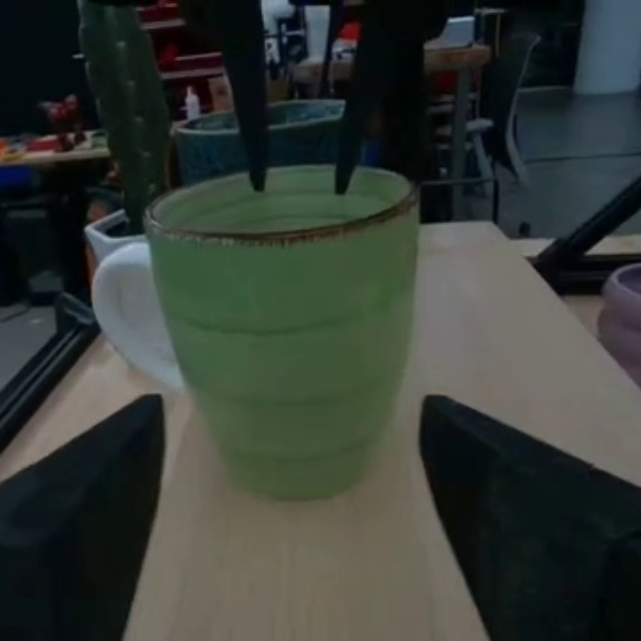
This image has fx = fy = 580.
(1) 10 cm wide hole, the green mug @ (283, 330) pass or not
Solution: Yes
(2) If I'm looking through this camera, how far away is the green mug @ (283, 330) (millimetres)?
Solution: Approx. 165 mm
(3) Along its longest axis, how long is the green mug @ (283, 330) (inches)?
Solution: Approx. 4.7 in
